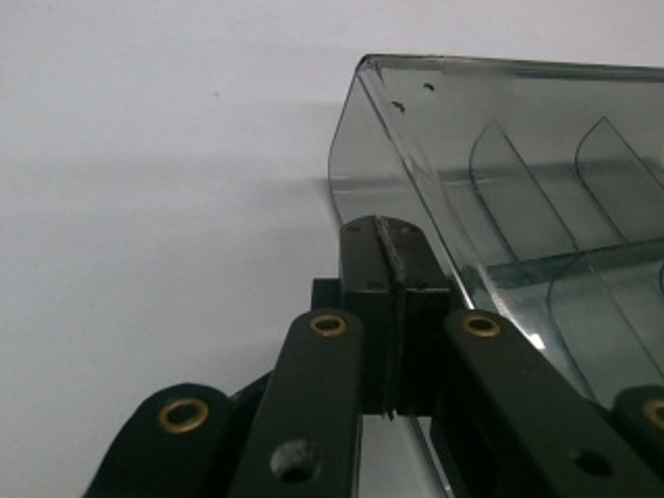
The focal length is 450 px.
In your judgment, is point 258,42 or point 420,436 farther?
point 258,42

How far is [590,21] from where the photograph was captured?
31.0 cm

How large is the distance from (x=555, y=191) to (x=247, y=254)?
14.2 centimetres

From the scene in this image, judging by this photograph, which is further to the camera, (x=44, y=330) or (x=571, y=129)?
(x=571, y=129)

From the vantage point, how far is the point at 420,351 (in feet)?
0.268

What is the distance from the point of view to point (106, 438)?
0.105 metres

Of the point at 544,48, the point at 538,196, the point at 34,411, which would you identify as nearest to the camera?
the point at 34,411

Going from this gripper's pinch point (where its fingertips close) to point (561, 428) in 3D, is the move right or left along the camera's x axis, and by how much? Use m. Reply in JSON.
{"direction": "right", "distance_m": 0.018}

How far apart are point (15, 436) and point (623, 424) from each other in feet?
0.389

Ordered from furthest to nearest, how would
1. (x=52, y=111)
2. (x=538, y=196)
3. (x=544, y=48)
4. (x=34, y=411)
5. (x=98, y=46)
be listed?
(x=544, y=48)
(x=538, y=196)
(x=98, y=46)
(x=52, y=111)
(x=34, y=411)

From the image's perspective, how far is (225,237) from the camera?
0.143 m

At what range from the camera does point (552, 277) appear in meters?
0.176

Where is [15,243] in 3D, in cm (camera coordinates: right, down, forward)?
(-8.8, -0.1, 12.4)

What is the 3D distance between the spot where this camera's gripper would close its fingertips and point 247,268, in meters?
0.043

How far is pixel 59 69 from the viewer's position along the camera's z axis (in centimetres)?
16.2

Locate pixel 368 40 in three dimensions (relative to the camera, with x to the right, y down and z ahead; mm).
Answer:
(18, -104, 225)

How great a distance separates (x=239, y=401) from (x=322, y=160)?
124 mm

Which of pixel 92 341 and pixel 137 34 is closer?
pixel 92 341

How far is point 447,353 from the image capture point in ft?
0.243

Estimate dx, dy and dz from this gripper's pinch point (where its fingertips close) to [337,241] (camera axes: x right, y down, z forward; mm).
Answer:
(-7, -10, 40)

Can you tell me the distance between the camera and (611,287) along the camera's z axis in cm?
18.1

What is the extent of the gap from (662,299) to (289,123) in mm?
169

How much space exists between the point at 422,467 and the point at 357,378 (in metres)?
0.074

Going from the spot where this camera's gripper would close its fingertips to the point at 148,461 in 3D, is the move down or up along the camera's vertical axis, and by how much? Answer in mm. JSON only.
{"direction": "down", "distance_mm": 16}

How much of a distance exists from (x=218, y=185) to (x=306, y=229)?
33mm

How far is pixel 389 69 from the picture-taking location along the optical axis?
0.132 meters

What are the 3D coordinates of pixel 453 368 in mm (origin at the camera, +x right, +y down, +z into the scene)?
(19, 19, 71)
